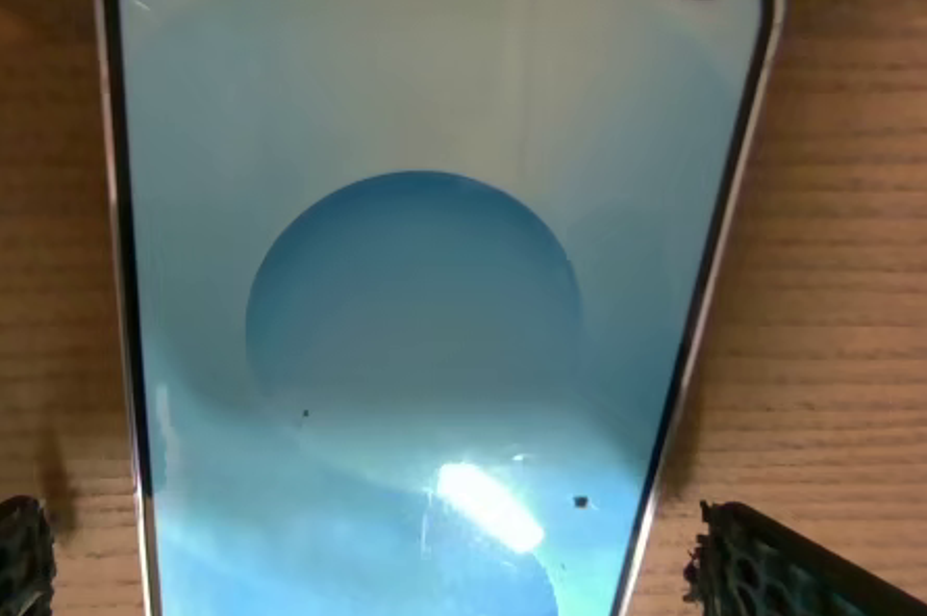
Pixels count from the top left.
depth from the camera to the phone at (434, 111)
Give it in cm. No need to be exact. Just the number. 7
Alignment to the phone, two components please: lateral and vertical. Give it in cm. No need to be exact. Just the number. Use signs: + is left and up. (-1, 6)
